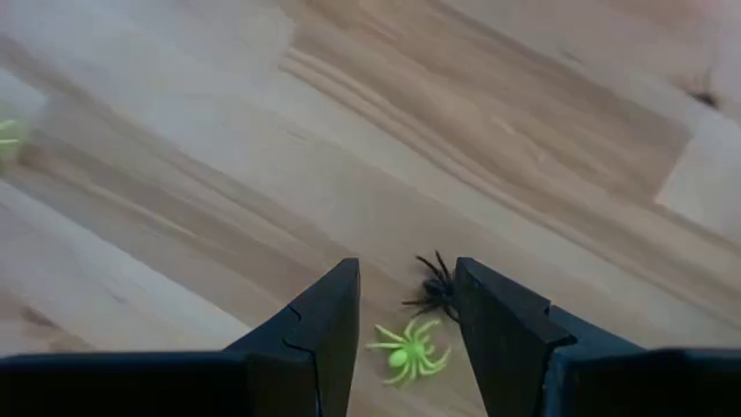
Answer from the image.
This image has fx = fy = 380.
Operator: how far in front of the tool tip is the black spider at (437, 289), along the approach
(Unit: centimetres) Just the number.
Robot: 4.3
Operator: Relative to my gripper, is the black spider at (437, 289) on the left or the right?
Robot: right
